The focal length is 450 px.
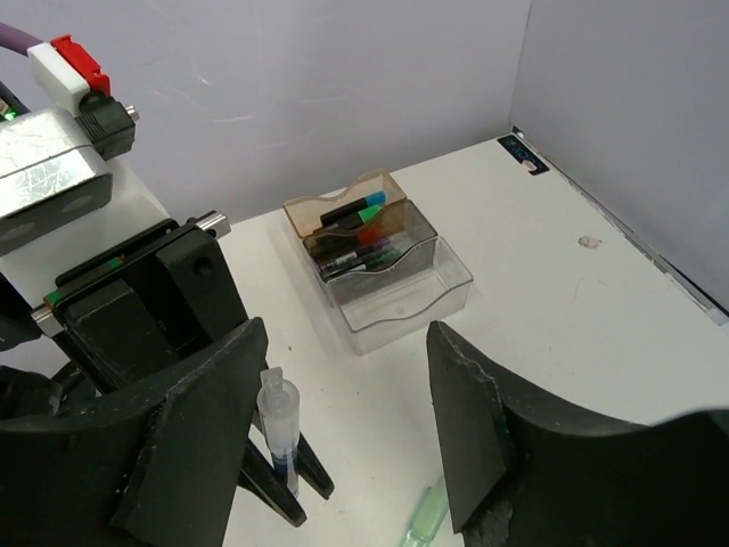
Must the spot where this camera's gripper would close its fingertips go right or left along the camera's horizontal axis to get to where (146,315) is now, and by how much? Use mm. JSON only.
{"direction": "left", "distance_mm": 73}

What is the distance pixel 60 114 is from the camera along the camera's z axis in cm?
12.9

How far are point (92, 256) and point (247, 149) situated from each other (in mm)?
537

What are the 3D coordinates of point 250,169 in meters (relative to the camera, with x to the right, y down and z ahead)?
(-0.179, -0.172, 0.693)

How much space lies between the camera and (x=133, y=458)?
0.210 feet

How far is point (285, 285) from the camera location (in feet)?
2.040

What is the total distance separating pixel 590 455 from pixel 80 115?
16.4cm

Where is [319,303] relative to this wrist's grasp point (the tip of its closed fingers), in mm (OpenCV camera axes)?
(-54, 15, 451)

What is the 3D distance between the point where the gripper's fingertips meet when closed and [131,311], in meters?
0.077

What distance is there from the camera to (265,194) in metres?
0.738

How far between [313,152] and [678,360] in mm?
573

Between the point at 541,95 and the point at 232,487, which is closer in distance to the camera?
the point at 232,487

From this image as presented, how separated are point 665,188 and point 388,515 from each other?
528 mm

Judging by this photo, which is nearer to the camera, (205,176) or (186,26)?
(186,26)

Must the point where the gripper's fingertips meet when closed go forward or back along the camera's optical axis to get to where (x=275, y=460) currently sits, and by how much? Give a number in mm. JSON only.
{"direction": "forward", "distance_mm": 21}

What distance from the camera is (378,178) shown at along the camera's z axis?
67.0 centimetres

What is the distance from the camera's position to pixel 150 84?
551 millimetres

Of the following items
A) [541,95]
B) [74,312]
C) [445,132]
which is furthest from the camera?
[445,132]

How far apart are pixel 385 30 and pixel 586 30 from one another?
10.71 inches

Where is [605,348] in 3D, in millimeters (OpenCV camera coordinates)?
(287, 81, 529)

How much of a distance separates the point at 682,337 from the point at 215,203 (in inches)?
26.59

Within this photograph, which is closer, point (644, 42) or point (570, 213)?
point (644, 42)

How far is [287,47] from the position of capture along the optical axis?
58.1 centimetres

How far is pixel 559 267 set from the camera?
60.5 centimetres

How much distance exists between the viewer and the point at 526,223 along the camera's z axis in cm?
65.7

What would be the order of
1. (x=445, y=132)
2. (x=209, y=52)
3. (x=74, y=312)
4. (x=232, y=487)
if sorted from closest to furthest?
(x=232, y=487) < (x=74, y=312) < (x=209, y=52) < (x=445, y=132)

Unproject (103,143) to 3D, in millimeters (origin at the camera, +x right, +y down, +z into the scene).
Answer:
(-82, -43, 139)
